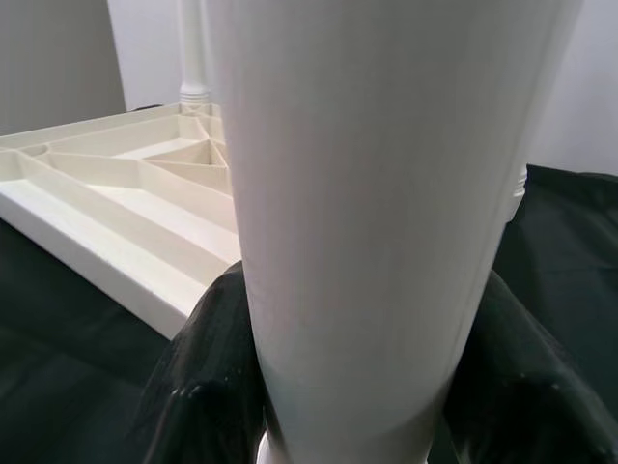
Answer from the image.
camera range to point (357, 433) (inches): 2.4
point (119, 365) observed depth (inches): 8.3
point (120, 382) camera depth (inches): 7.9
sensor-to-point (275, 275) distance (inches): 2.1
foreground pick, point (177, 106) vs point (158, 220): point (158, 220)
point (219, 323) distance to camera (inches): 2.4
